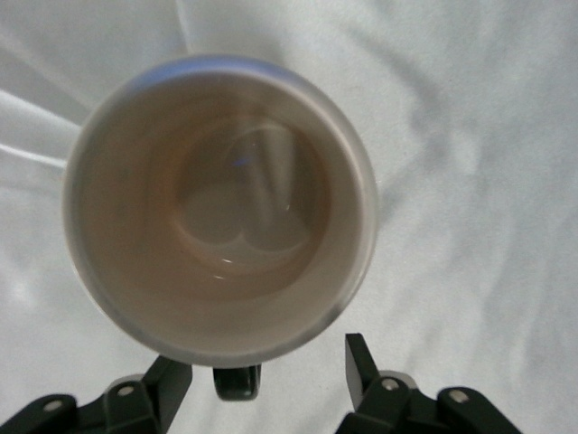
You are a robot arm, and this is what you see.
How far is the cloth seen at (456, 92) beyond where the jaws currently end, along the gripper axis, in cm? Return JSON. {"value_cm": 3.7}
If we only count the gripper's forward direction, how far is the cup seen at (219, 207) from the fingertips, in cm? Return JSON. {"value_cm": 2.3}
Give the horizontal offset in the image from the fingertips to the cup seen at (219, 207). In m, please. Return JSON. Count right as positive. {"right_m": -0.025}
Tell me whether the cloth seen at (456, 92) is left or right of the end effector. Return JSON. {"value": "right"}
